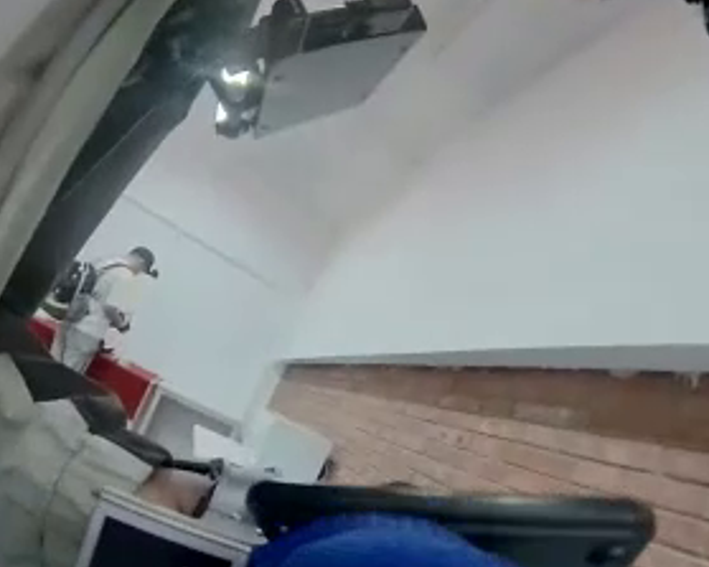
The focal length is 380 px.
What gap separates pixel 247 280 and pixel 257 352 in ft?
2.492

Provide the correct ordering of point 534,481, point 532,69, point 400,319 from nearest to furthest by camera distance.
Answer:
1. point 534,481
2. point 400,319
3. point 532,69

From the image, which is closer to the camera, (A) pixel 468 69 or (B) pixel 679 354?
(B) pixel 679 354

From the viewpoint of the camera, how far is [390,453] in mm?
1316

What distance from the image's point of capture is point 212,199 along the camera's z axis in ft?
13.721

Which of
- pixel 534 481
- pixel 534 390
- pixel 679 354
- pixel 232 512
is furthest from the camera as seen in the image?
pixel 534 390

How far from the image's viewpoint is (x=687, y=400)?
21.71 inches

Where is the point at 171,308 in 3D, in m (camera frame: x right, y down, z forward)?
(-1.806, 0.196, 3.676)

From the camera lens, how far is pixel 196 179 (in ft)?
13.766

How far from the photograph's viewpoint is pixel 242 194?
4307mm

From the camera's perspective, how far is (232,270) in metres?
4.010

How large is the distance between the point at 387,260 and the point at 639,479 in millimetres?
1803

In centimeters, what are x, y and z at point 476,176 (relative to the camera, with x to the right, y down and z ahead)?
(55.8, -51.4, 178.1)

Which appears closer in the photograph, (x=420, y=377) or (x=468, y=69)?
(x=420, y=377)

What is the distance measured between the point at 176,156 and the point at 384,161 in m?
2.447

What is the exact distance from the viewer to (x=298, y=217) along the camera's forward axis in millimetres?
4432

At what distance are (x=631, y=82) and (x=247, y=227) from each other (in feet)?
12.181

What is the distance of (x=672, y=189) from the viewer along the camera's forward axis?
71.4 centimetres

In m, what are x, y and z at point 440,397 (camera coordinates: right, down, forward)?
(0.299, 0.389, 1.263)

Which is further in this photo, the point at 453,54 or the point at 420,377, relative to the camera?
the point at 453,54

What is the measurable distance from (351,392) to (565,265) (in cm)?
136.1

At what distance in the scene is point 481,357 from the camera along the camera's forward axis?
1044mm

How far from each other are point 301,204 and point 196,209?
113.8 cm
